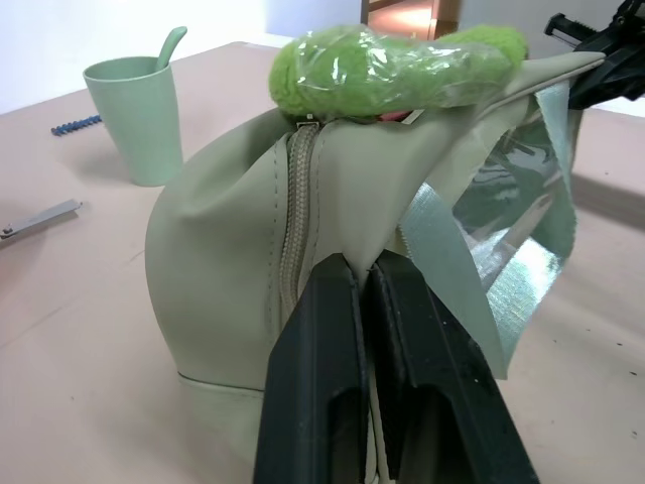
<question>Next: pixel x=206, y=386 or pixel x=352, y=171, which is closer to the camera? Answer in JSON.</question>
<answer>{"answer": "pixel x=352, y=171"}</answer>
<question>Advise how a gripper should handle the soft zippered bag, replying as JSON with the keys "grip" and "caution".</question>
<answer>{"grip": "pinch a fold of the soft material firmly", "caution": "avoid catching the zipper and keep the bag steady so things on it don't fall"}</answer>
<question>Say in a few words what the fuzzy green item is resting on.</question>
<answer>On top of the pouch</answer>
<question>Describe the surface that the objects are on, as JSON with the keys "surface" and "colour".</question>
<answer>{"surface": "tabletop", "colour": "pale pinkish beige"}</answer>
